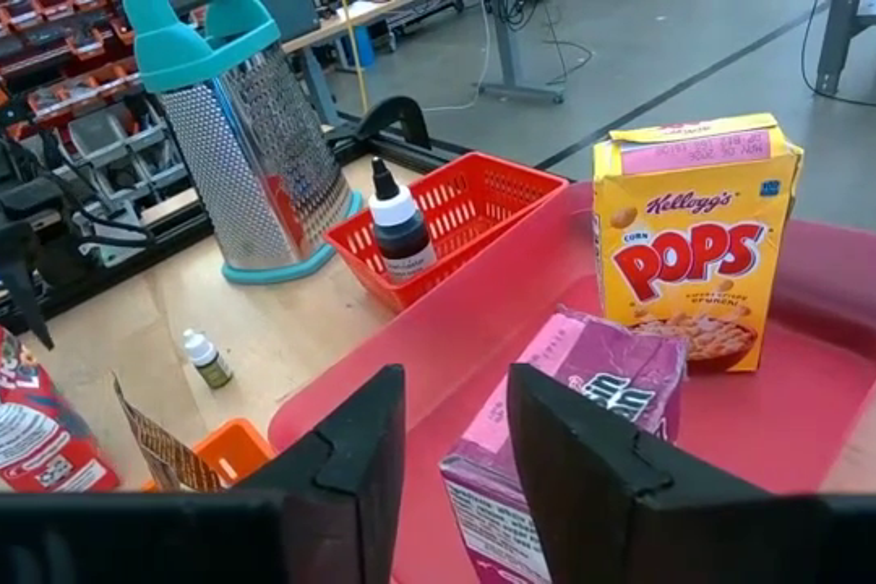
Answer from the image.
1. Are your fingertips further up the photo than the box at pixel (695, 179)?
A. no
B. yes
A. no
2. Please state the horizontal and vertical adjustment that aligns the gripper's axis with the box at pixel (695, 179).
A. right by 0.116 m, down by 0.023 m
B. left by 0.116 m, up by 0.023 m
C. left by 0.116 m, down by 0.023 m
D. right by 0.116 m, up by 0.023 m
D. right by 0.116 m, up by 0.023 m
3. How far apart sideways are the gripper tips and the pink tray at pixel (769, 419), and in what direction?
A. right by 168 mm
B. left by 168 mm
A. right by 168 mm
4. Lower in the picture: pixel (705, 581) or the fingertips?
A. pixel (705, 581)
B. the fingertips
A. pixel (705, 581)
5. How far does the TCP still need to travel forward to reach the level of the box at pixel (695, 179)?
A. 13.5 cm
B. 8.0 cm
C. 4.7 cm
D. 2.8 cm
A. 13.5 cm
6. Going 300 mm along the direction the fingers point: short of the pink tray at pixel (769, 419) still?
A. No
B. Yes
A. No
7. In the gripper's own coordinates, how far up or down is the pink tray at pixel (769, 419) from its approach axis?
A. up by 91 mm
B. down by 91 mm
B. down by 91 mm
